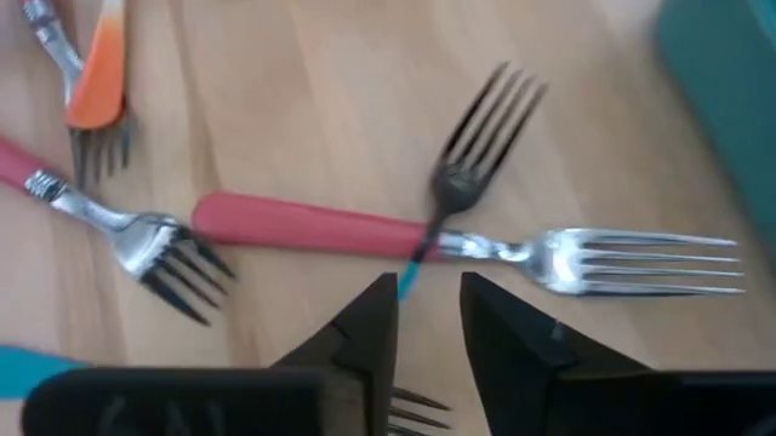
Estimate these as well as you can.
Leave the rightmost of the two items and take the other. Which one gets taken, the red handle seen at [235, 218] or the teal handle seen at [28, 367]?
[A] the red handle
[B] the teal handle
[B] the teal handle
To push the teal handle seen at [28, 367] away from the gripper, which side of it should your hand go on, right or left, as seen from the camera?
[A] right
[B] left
[A] right
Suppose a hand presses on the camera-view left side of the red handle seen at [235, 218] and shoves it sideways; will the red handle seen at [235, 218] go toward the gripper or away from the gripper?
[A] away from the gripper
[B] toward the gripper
[B] toward the gripper
